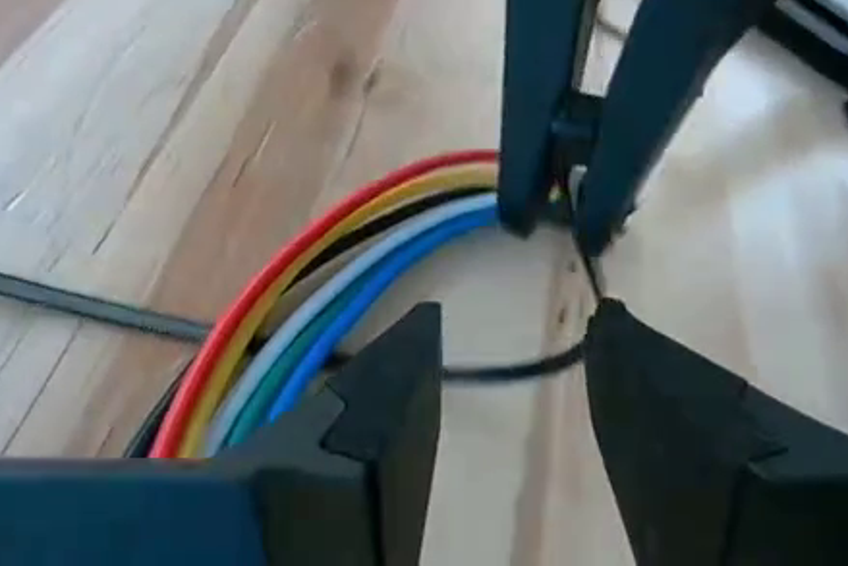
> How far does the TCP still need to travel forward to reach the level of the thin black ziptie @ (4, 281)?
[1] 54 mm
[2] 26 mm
[2]
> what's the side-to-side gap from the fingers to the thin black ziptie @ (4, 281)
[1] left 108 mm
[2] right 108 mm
[1]
